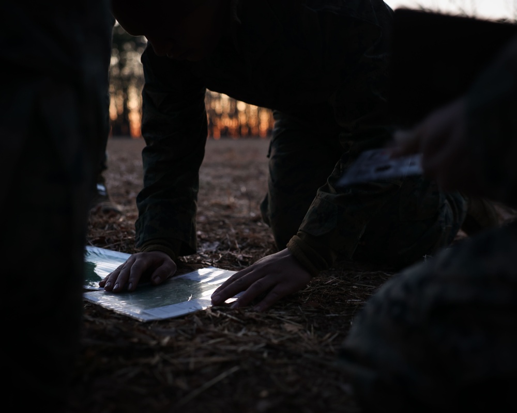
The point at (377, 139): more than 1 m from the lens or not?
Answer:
yes
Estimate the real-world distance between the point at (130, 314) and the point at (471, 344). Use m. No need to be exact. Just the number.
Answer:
0.7
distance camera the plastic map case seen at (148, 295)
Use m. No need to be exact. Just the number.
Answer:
1.5
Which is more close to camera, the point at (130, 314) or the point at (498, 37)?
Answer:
point at (498, 37)
